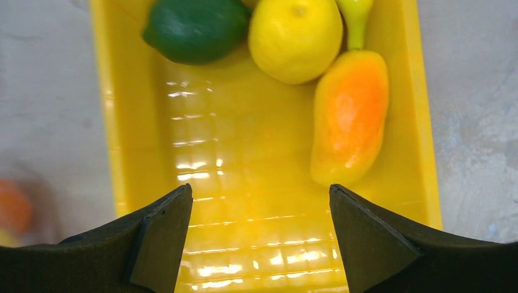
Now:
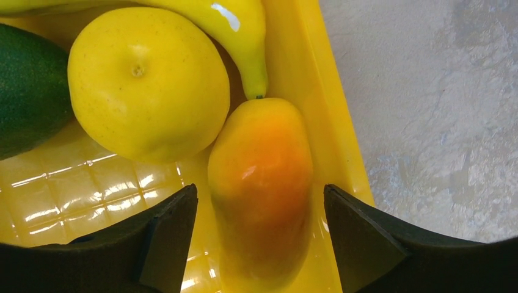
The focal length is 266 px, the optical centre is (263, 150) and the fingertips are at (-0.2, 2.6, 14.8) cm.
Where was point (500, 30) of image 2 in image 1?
out of view
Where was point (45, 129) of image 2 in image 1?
[229, 47]
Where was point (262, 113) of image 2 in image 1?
[359, 59]
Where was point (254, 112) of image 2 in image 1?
[353, 57]
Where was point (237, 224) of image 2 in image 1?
[333, 123]
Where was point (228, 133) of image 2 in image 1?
[333, 69]
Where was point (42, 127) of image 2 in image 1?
[228, 45]
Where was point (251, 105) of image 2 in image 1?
[352, 53]
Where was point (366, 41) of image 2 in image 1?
[447, 23]
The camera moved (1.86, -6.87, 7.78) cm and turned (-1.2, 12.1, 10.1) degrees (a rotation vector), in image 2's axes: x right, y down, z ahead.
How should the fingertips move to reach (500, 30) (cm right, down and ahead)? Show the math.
Same point in image 1: out of view, so can't triangulate
Estimated depth ~ 21.5 cm
Right of the camera ~ 19.4 cm
Down from the camera ~ -9.8 cm
Offset = (right, down, depth) - fingertips = (19.4, -9.8, 21.5) - (-0.2, 2.6, 14.8) = (19.6, -12.4, 6.7) cm
Between the fingers? no
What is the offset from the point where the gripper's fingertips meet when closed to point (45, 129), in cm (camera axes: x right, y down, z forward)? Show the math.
Same point in image 1: (229, 47)
Lens distortion: small
Corrected for the turn = (229, 47) rotated by (1.2, -12.1, -10.1) degrees = (149, 47)
Disparity in x = 149 - 45 = 104 px
Pixels from centre = 149 - 263 = -114 px
Depth = (focal length * move right - pixels from centre * move ahead) / disparity = (266 * 1.86 - (-114) * 7.78) / 104 = (494.76 - (-886.92)) / 104 = 1381.68 / 104 = 13.3 cm
Right of the camera ~ -11.1 cm
Down from the camera ~ -1.1 cm
Offset = (right, down, depth) - fingertips = (-11.1, -1.1, 13.3) - (-0.2, 2.6, 14.8) = (-10.9, -3.7, -1.5) cm
Between the fingers? no
